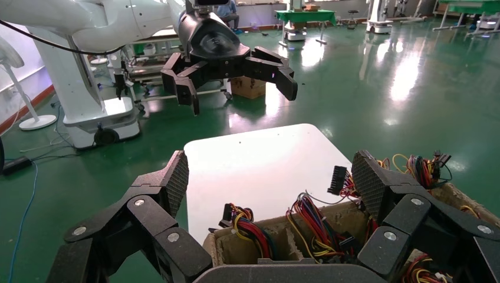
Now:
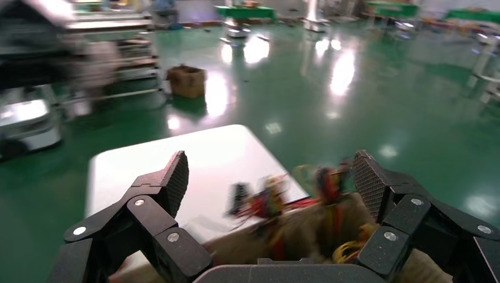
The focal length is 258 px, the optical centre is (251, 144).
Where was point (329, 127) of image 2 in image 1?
[390, 132]
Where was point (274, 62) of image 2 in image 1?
[331, 65]
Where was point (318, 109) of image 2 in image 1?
[377, 113]
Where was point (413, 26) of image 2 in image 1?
[494, 24]
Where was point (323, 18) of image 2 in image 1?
[386, 19]
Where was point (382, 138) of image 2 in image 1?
[451, 146]
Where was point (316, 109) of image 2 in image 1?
[376, 114]
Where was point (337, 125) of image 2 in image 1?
[399, 131]
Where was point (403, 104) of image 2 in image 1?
[478, 111]
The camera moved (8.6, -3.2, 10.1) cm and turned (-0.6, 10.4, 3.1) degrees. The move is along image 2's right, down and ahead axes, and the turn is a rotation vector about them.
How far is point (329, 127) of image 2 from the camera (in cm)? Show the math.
In image 1: (390, 132)
Lens distortion: small
Without the rotation = (390, 132) rotated by (0.6, -10.4, -3.1) degrees = (334, 125)
Disparity in x = 334 - 329 = 5 px, too small to triangulate
Depth by eye ≈ 244.9 cm
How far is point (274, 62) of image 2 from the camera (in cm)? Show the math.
In image 1: (331, 65)
Lens distortion: small
Without the rotation = (331, 65) rotated by (0.6, -10.4, -3.1) degrees = (278, 62)
Disparity in x = 278 - 274 = 4 px, too small to triangulate
Depth by eye ≈ 404.8 cm
